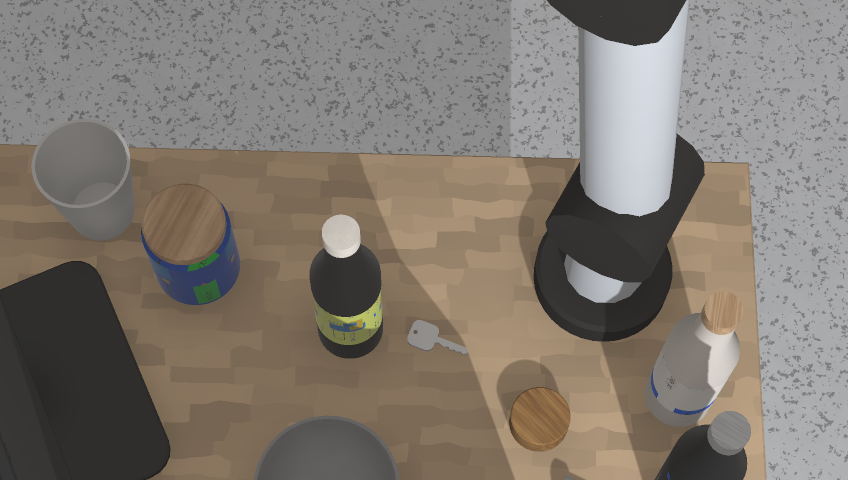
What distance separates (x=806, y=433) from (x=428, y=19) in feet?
2.873

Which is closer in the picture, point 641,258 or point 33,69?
point 641,258

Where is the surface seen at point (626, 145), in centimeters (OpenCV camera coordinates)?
(14.6, -6.8, 118.1)

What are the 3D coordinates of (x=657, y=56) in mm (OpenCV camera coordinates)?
(154, -121, 1075)

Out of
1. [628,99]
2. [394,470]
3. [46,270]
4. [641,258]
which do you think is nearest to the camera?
[628,99]

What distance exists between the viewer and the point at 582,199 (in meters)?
1.295

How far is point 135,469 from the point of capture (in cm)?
143.2

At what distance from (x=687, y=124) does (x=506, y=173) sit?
106.4 cm

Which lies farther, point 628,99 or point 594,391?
point 594,391

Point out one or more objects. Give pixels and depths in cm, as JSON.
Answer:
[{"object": "jar", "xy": [190, 244], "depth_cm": 140.1}]

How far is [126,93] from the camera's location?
2.567 meters

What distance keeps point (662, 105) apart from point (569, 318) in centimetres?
36.5

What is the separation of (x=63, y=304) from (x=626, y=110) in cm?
60.7

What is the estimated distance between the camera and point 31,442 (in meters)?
1.146

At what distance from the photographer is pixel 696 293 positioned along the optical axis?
1509 millimetres

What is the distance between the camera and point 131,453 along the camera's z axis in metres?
1.437

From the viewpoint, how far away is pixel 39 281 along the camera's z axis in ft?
4.910

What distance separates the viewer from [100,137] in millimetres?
1469
